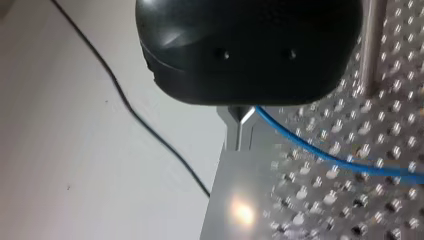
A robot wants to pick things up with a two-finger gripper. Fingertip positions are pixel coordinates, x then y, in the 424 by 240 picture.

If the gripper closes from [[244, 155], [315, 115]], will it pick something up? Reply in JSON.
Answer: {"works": true}

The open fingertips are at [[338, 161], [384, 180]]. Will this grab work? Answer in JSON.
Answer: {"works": false, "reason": "too_narrow"}

